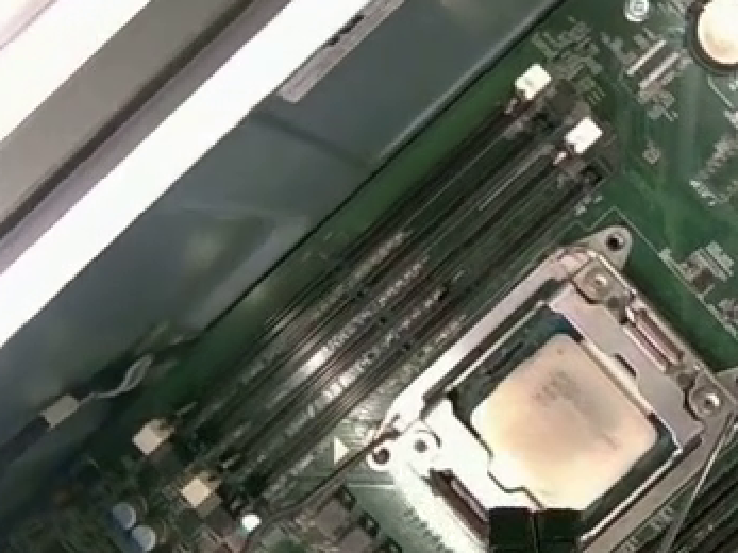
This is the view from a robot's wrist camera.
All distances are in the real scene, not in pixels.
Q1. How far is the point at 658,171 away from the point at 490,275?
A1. 5.8 cm

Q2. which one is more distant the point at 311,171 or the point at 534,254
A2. That would be the point at 534,254.

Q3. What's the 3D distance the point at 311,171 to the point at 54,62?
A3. Estimated: 13.8 cm.

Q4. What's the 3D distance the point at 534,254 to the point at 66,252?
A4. approx 16.0 cm

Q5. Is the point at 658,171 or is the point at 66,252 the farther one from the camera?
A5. the point at 658,171

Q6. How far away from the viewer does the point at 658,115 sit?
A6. Roughly 23.8 cm.

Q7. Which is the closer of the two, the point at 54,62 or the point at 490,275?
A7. The point at 490,275 is the nearer one.

